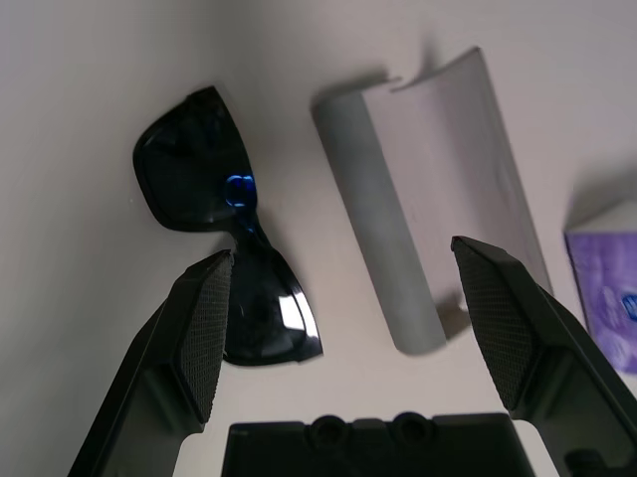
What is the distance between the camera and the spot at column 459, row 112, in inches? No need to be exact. 10 inches
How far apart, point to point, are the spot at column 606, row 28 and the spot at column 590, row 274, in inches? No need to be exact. 9 inches
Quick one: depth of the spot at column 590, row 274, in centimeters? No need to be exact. 30 centimeters
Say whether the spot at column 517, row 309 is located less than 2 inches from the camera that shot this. no
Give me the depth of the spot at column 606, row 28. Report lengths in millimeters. 338 millimeters
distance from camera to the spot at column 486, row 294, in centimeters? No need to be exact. 10 centimeters
